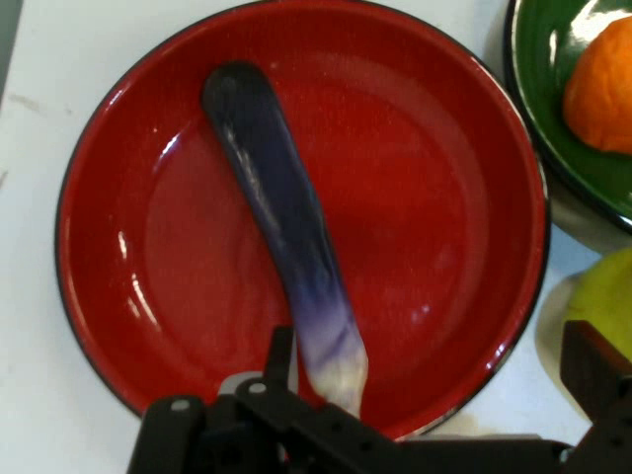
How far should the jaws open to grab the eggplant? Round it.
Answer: 0.03 meters
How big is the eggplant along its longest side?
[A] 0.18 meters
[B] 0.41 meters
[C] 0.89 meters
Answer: A
